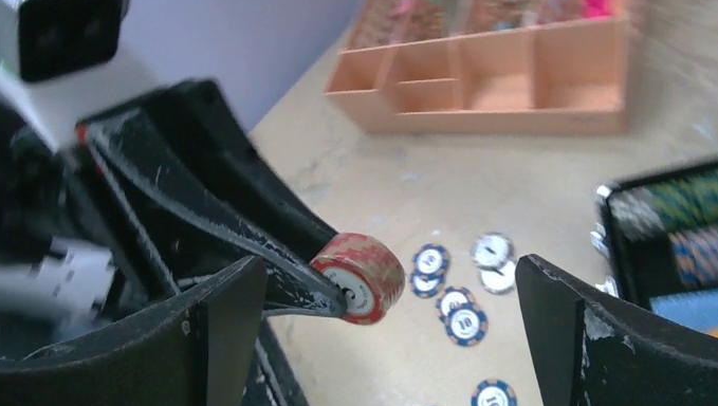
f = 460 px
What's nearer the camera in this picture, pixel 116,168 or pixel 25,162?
Pixel 116,168.
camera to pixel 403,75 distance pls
539 millimeters.
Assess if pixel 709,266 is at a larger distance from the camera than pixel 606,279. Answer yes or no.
No.
